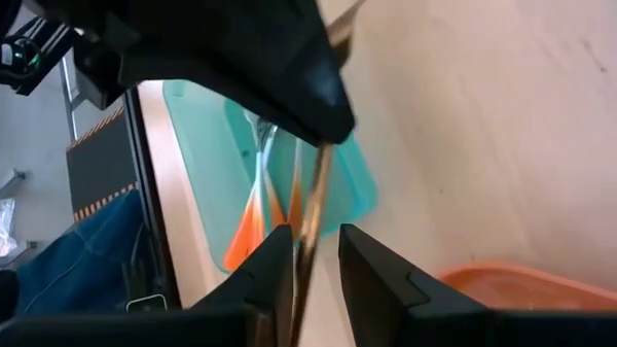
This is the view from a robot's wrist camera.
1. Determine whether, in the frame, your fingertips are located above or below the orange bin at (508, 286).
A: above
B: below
A
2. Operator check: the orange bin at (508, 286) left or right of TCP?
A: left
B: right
B
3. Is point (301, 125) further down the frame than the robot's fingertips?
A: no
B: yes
A
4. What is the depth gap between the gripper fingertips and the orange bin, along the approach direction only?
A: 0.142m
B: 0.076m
B
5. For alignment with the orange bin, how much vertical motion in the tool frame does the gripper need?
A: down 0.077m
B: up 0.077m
A
